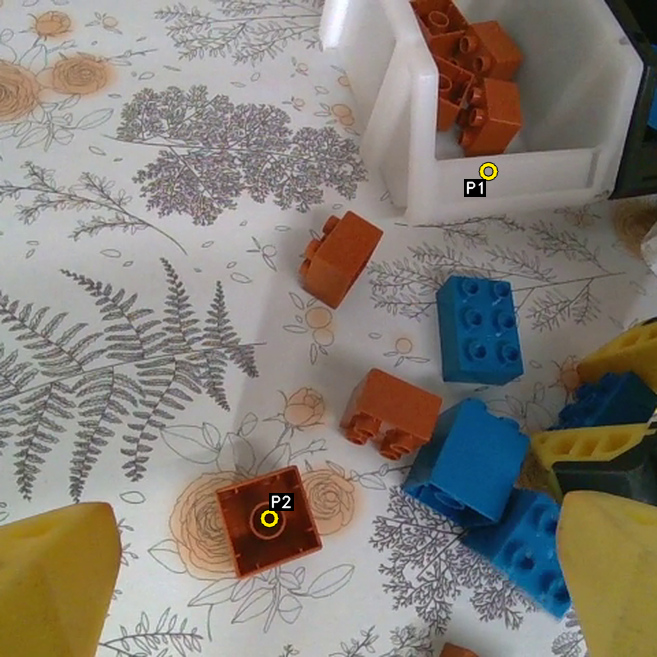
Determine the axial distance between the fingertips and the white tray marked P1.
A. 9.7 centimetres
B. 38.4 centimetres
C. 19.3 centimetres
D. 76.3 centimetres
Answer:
C.
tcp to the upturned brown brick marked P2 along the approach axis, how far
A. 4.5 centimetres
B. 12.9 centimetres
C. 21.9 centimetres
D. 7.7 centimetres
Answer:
D.
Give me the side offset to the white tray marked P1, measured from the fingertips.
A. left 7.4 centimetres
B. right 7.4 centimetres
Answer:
B.
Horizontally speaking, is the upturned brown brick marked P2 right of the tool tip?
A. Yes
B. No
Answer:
B.
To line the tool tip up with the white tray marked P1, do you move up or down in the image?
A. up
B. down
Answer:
A.
